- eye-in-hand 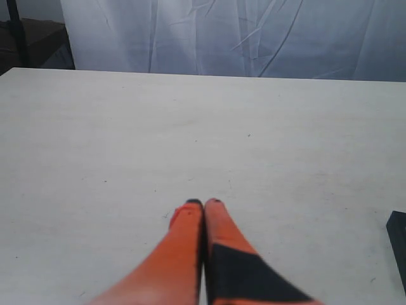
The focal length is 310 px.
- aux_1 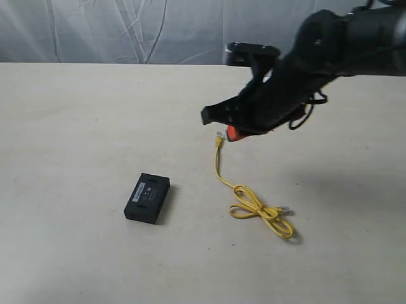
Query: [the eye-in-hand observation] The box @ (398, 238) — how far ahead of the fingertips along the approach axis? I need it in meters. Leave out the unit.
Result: 0.157
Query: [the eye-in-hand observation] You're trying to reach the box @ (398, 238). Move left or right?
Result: right
